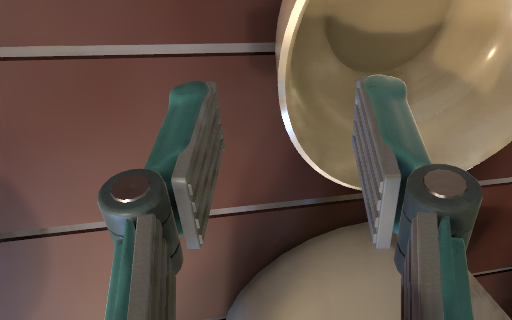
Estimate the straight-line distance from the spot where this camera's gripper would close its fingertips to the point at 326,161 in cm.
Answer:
5.4

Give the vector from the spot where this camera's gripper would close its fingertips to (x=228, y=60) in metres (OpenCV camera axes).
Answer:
(-0.020, -0.036, 0.066)

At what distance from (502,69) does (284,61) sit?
0.113m

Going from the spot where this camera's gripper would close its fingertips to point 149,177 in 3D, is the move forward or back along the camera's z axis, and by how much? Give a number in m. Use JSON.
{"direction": "back", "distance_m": 0.029}

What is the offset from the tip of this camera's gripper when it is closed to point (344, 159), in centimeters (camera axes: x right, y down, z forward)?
(2.8, 0.5, 6.1)

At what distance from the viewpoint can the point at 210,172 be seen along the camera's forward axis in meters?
0.131

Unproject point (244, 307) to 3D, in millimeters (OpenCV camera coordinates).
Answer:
(-7, 88, 289)

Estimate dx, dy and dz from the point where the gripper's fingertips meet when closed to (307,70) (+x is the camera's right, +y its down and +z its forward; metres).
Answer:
(0.013, -0.031, 0.062)

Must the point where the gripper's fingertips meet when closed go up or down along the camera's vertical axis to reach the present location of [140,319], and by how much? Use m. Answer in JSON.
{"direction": "down", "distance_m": 0.032}

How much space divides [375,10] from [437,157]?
0.224ft

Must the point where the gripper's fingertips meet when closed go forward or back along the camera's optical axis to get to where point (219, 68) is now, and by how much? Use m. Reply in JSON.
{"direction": "forward", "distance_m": 0.067}

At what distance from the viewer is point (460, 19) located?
0.684 feet

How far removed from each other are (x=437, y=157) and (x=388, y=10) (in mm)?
66

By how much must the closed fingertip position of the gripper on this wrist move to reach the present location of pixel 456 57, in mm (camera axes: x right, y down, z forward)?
(81, -40, 80)

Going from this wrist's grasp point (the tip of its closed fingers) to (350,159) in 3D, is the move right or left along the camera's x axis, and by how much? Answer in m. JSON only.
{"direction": "right", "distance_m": 0.031}

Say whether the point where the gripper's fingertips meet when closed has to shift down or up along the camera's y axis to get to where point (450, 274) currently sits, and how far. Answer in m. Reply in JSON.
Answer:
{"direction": "down", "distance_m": 0.025}

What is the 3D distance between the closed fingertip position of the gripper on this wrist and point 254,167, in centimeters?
10.6

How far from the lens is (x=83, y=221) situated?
232 mm

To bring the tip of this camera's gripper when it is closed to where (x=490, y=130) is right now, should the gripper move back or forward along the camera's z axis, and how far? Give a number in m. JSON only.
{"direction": "forward", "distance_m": 0.070}

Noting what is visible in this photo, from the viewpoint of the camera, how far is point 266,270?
0.945ft
